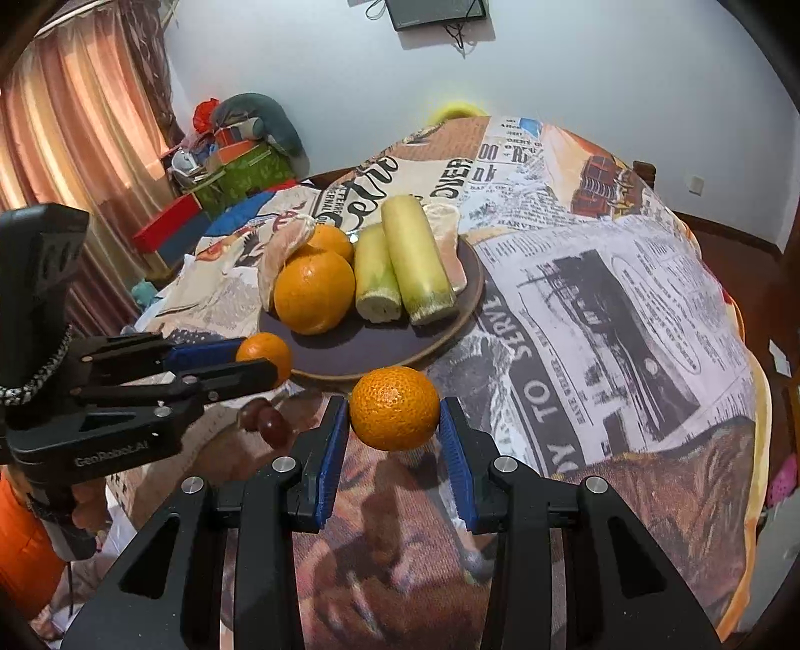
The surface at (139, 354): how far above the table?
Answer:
It's 3in up.
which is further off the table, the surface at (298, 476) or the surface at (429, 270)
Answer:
The surface at (298, 476) is higher.
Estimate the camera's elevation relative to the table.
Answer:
The camera is at 6in.
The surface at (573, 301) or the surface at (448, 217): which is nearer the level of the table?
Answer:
It's the surface at (573, 301).
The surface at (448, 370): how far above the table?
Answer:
It's 0in up.
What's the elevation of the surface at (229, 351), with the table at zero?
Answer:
It's 2in up.
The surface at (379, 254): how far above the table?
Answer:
Its height is 1in.
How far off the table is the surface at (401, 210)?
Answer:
It's 2in up.
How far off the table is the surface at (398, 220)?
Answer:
It's 2in up.
